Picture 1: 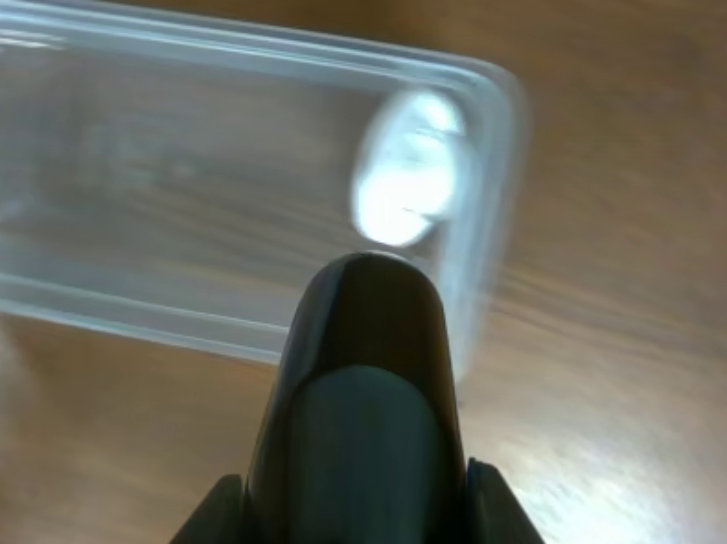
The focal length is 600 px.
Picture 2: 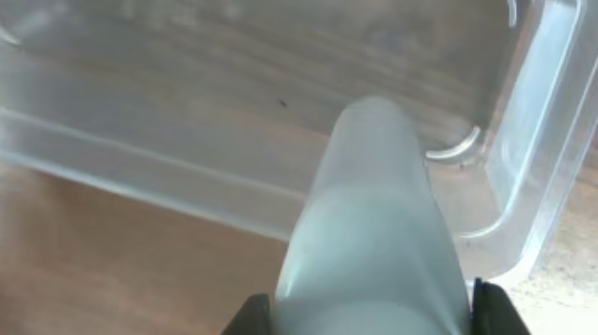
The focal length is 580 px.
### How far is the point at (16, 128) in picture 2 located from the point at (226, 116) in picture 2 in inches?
5.1

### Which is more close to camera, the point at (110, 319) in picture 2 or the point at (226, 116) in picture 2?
point at (226, 116) in picture 2

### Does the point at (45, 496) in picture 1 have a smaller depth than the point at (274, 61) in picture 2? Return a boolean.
false

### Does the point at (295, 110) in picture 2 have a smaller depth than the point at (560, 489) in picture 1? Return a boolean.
true

